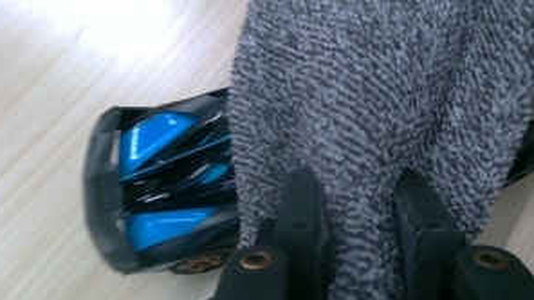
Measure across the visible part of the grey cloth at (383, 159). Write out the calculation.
True size ≈ 7.7 cm
Edges: (228, 113), (498, 193)
Size in the image = sqrt((498 - 228)^2 + (193 - 113)^2) = 282 px
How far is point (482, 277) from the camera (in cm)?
6.5
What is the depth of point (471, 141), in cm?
9.6
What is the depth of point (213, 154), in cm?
14.6
